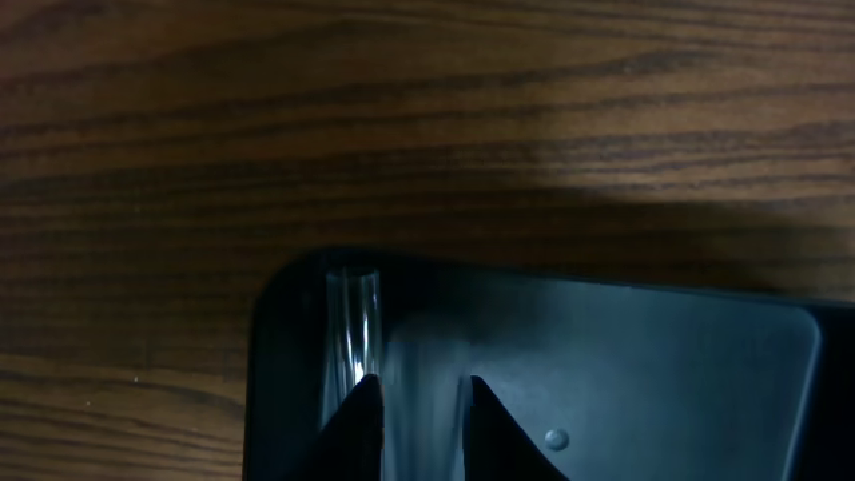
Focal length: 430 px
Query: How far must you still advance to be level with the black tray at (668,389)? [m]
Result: 0.040
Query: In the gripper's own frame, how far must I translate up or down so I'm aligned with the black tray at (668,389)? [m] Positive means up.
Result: -0.035
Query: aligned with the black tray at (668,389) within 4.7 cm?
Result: no
